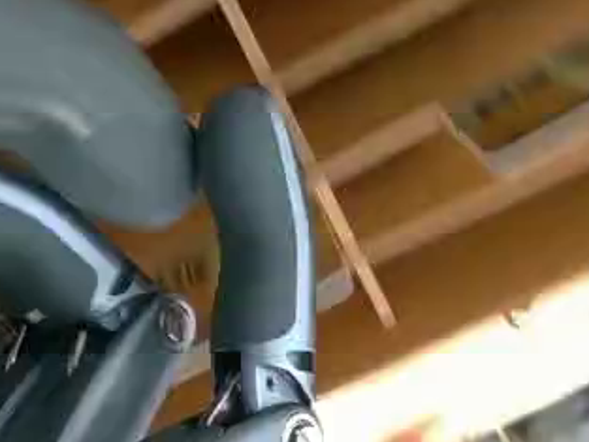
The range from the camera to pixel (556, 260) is 210 mm.
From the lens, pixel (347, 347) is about 209 mm away.
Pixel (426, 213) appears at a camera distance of 200 mm.
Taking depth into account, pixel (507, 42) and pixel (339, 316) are 78 mm apart.
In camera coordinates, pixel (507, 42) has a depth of 189 mm.
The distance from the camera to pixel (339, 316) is 214 mm.
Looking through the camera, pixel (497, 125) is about 187 mm away.
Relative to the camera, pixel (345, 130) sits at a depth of 189 mm.
